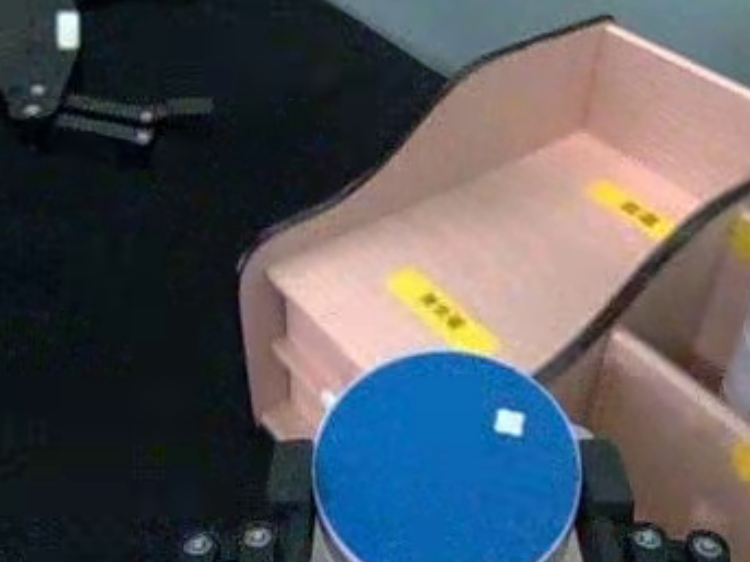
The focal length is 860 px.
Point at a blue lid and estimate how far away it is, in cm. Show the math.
Pixel: (447, 462)
Endpoints: (315, 473), (580, 473)
Span in pixels = 580 − 315 = 265 px
Real span ≈ 4.6 cm
Depth = focal length × real span / span in pixels = 860 × 4.6 / 265 = 14.9 cm
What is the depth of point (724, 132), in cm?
34.1
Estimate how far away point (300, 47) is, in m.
0.643
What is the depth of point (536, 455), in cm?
15.1
